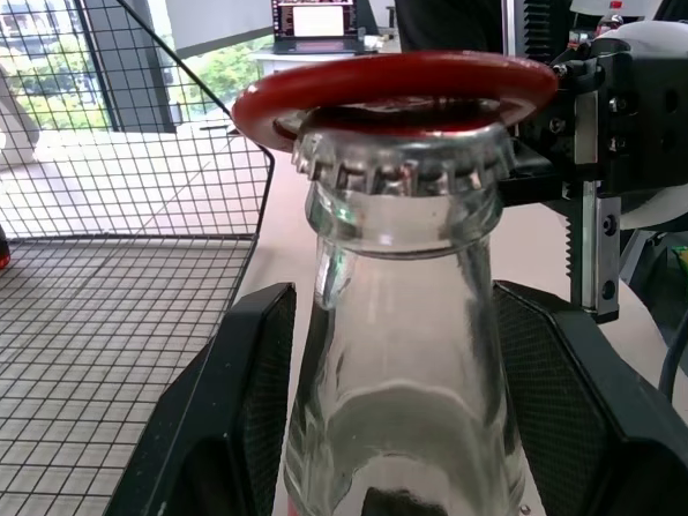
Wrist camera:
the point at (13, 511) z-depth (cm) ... 19
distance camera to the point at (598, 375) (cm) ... 6
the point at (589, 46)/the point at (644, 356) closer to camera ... point at (589, 46)
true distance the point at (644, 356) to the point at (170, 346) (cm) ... 27
